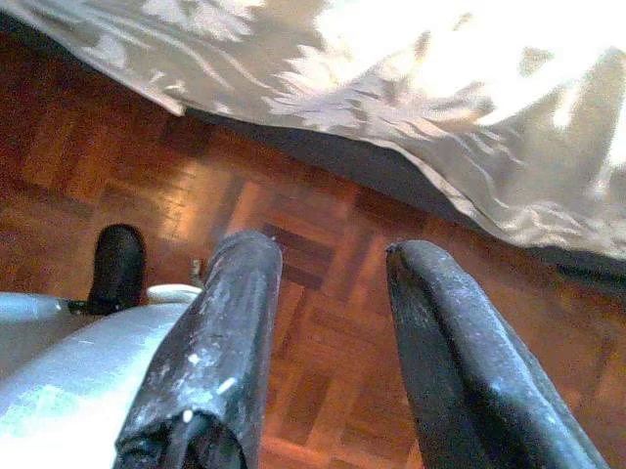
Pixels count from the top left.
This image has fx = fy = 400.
Which is closer to the camera if you compare pixel (369, 143) and pixel (124, 244)? Pixel (369, 143)
Measure how far pixel (124, 49) and pixel (233, 317) are from each other. 13.5 inches
Quick check: how far is pixel (149, 242) from pixel (124, 244)? 1.5 inches
For this image, determine the depth of pixel (58, 262). 24.8 inches
At what distance from the camera does pixel (149, 242) appear? 25.2 inches
